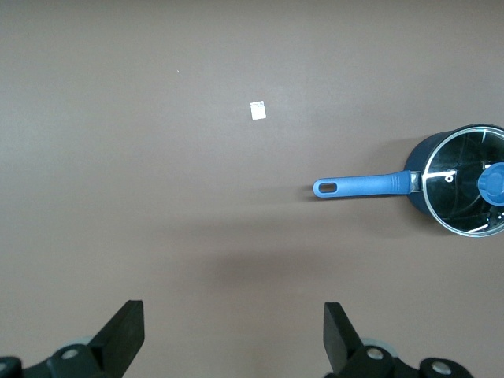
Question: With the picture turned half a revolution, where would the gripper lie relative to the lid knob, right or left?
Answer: Right

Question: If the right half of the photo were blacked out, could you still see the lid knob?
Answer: No

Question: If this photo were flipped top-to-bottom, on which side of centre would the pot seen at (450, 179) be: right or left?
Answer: Right

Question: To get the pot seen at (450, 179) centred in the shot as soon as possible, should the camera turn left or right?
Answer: Right

